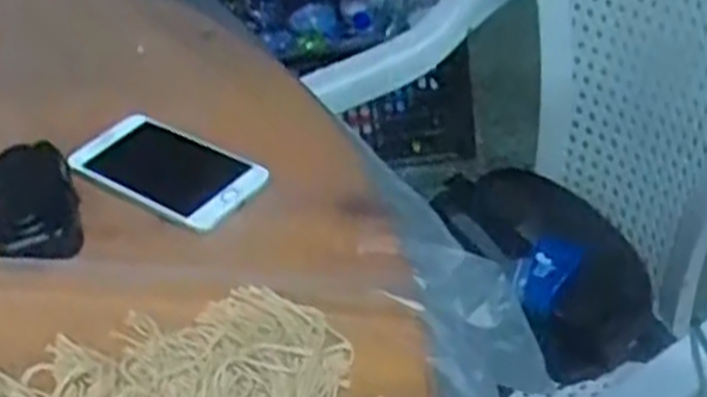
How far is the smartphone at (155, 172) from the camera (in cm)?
58.3
